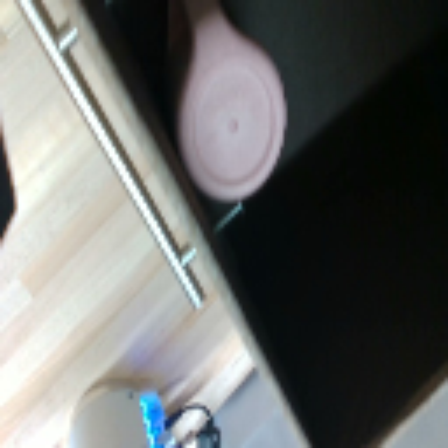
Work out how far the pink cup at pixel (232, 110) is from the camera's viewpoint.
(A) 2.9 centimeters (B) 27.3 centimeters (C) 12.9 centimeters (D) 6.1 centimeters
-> B
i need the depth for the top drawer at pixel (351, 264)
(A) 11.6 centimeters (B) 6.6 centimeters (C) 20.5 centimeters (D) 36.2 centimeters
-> D
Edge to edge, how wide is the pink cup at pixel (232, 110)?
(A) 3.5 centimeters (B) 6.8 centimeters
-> B
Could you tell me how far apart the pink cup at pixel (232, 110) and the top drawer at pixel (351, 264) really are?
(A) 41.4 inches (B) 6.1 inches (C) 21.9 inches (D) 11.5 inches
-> B
